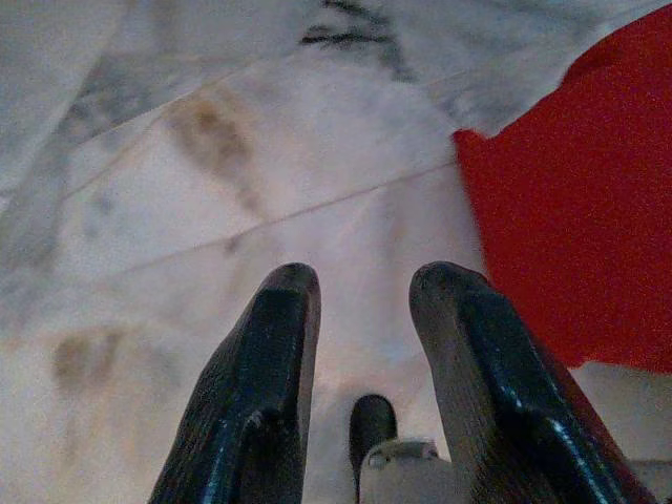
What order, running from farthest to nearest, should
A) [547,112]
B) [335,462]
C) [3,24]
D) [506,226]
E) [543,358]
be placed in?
[3,24] → [335,462] → [506,226] → [547,112] → [543,358]

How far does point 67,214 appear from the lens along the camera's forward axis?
0.657 meters

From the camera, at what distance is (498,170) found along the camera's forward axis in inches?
20.89

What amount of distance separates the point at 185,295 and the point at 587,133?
55.3 centimetres

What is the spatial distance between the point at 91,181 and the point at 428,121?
0.546m

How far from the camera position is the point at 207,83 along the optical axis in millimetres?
701

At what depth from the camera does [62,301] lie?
2.081ft

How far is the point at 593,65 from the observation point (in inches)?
16.08

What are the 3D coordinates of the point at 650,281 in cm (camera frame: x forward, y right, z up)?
(36.9, 27.2, -2.7)

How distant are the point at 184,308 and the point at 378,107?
0.438 metres

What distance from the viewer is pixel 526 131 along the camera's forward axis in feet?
1.553

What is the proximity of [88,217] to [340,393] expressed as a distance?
471 millimetres

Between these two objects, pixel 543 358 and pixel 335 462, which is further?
pixel 335 462

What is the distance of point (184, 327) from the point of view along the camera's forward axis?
0.629 m

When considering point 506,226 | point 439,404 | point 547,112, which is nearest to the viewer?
point 439,404

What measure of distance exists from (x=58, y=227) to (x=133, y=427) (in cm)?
32.7

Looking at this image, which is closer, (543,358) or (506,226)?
(543,358)

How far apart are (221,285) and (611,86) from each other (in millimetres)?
536

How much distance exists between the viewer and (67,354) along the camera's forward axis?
621mm

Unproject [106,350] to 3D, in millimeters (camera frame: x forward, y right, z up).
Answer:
(622, -344, -145)

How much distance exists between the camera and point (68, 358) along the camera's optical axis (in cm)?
62.0

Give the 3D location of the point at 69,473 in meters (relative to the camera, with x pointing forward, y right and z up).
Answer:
(0.594, -0.380, -0.312)

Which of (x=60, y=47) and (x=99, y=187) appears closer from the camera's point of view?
(x=99, y=187)
